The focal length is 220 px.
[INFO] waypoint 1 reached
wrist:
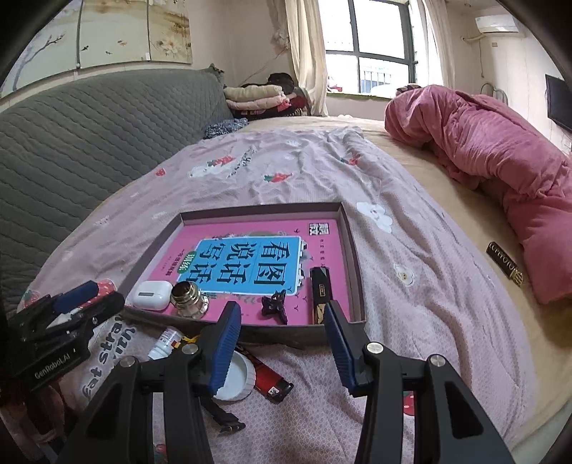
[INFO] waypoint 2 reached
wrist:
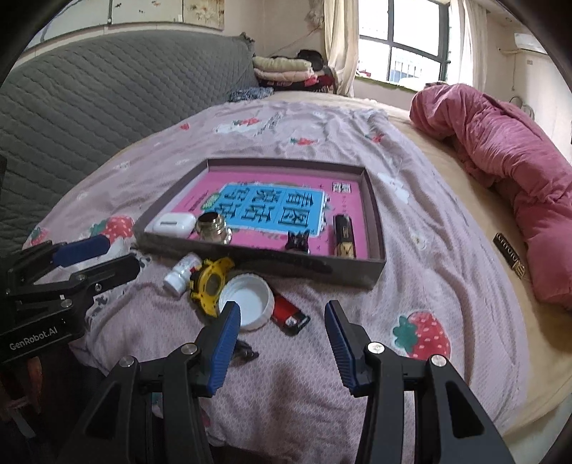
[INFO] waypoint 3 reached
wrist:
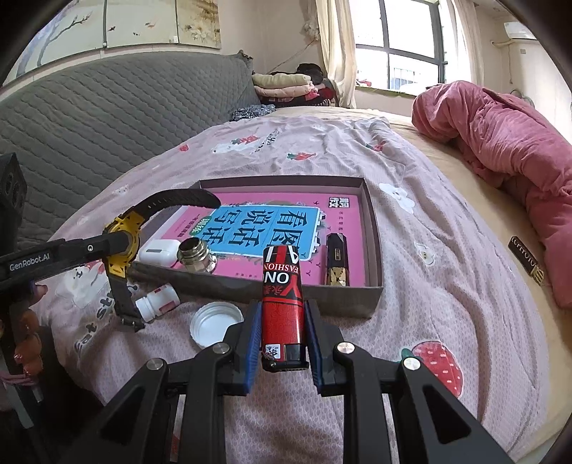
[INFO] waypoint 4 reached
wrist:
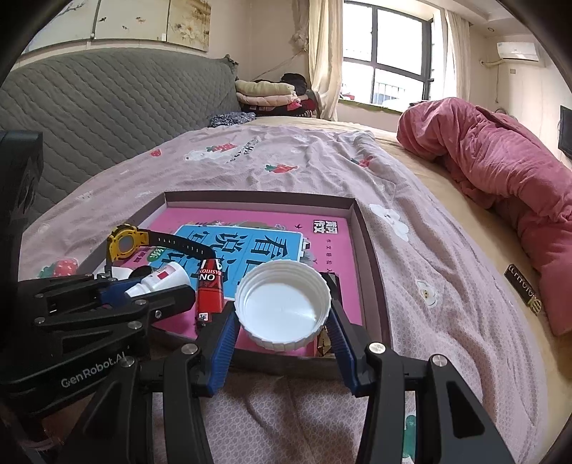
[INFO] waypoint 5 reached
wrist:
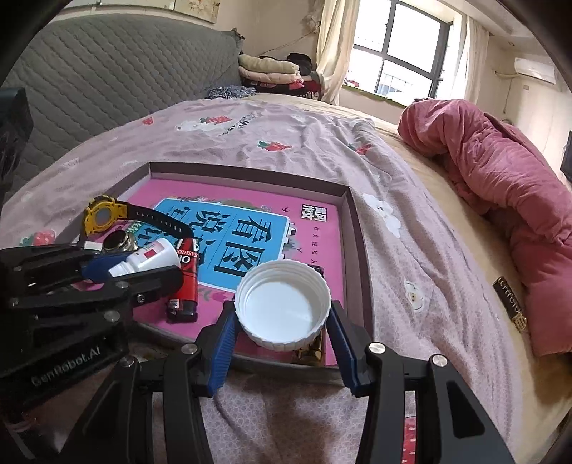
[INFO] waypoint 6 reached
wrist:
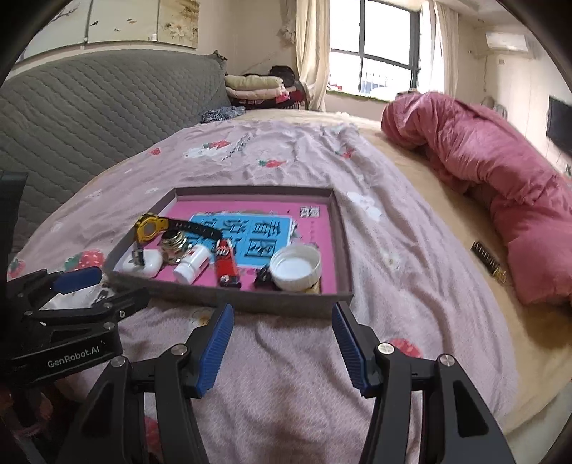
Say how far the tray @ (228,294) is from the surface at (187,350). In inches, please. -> 4.9
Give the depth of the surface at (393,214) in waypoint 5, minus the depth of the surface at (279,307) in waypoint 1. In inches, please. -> 3.9
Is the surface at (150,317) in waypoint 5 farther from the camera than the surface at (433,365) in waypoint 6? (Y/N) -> Y.
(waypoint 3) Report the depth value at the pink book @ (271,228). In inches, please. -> 11.1
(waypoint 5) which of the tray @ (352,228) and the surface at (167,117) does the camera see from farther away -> surface at (167,117)
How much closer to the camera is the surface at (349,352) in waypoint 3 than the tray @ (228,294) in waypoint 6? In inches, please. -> 4.8
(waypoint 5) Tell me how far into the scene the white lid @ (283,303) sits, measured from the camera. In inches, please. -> 4.6
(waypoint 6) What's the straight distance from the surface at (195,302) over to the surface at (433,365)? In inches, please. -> 8.5
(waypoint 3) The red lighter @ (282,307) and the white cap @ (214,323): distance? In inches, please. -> 3.8
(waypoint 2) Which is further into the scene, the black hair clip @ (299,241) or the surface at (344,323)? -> black hair clip @ (299,241)
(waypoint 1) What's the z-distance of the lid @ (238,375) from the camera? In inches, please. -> 7.0
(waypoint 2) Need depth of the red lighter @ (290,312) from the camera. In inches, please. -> 7.6
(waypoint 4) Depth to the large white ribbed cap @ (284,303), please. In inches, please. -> 4.6
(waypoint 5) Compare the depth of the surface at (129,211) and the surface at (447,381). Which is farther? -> surface at (129,211)
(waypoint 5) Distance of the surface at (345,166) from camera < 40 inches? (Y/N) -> Y.
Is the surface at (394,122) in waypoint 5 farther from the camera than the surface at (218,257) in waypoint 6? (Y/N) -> Y.
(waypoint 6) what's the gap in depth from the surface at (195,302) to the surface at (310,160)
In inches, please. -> 13.3
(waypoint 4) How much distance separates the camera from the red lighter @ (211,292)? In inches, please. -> 6.9
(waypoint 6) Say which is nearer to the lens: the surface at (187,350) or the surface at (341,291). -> surface at (187,350)
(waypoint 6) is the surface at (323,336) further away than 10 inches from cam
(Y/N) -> N.
